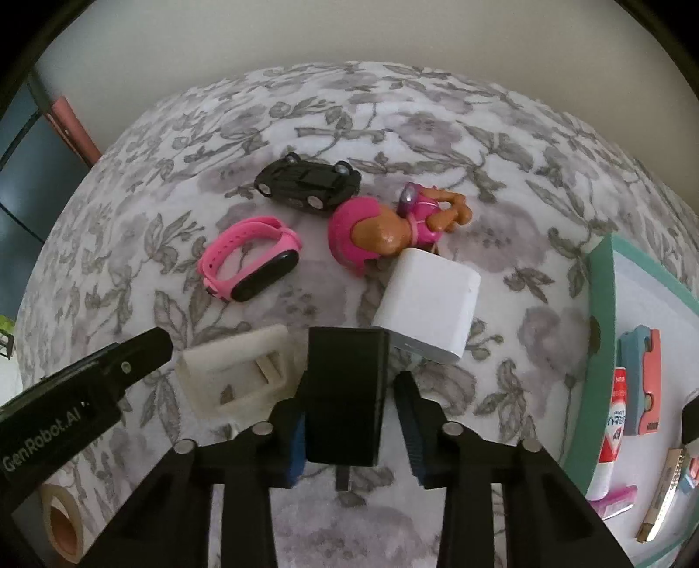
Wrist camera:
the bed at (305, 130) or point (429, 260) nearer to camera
Point (429, 260)

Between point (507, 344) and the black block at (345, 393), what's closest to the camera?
The black block at (345, 393)

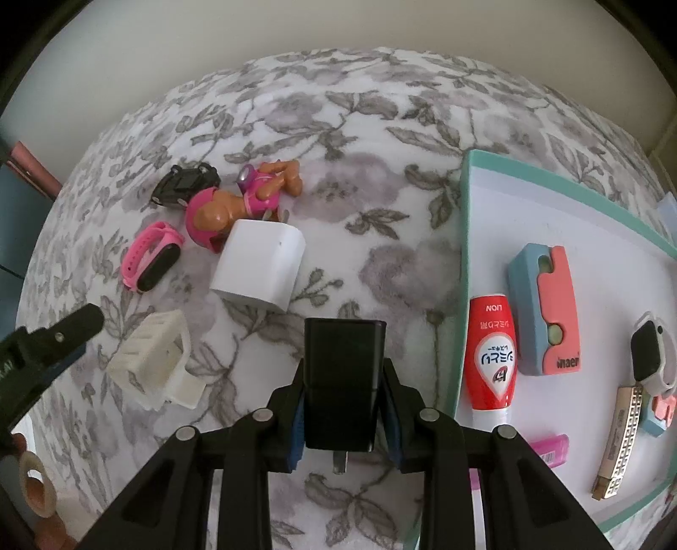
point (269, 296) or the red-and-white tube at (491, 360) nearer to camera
The red-and-white tube at (491, 360)

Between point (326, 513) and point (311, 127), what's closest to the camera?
Point (326, 513)

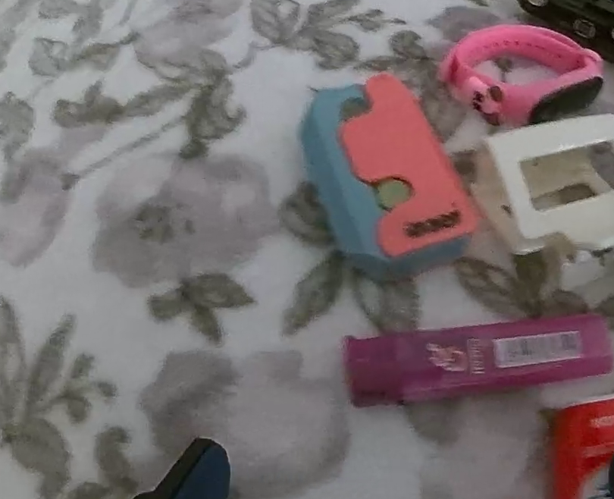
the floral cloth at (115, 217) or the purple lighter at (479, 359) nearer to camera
The purple lighter

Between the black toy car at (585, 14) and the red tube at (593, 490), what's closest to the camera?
The red tube

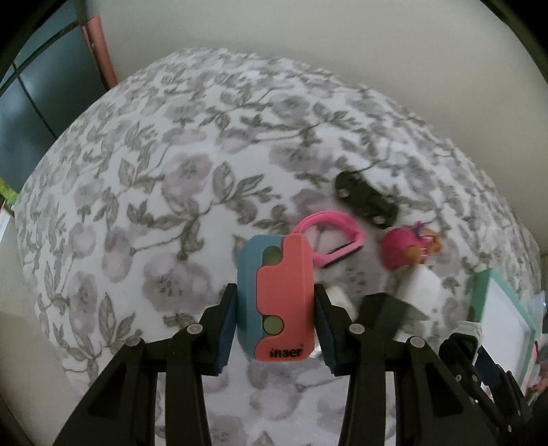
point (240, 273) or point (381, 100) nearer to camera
Point (240, 273)

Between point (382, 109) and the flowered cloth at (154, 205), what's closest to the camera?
The flowered cloth at (154, 205)

